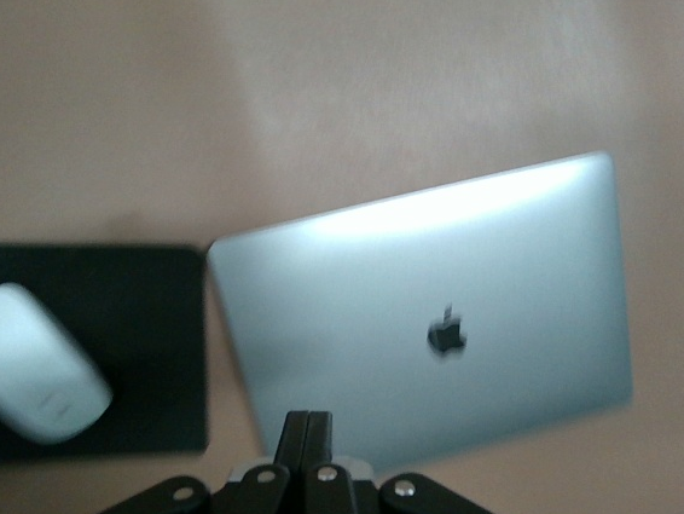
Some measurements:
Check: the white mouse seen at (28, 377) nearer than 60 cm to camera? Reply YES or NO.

YES

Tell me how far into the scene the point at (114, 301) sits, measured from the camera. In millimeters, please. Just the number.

321

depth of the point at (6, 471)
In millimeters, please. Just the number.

332

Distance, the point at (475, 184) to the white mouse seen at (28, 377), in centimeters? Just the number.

33.1

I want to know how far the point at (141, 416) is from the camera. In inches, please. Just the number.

13.3

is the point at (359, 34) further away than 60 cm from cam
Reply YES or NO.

NO

